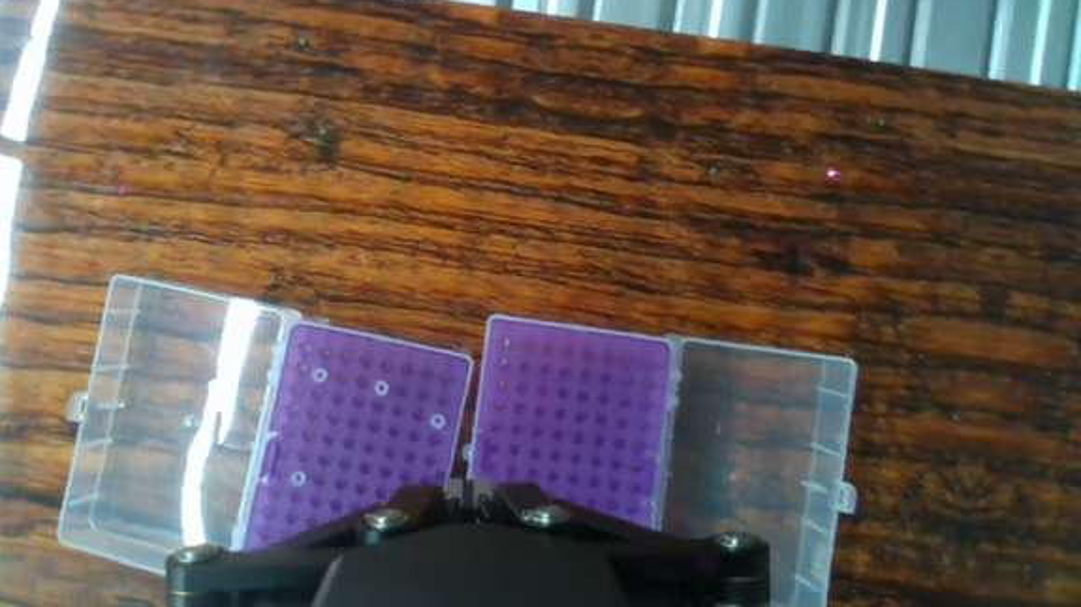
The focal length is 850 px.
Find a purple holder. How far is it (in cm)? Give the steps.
Pixel: (578, 393)
Edges: (478, 408), (670, 434)
Span in the image = √((670 - 478)² + (434 - 408)²) = 194 px
True span ≈ 8.4 cm
Depth = focal length × true span / span in the image = 850 × 8.4 / 194 = 36.8 cm
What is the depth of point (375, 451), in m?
0.368
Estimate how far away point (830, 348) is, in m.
0.416
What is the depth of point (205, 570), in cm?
11.6
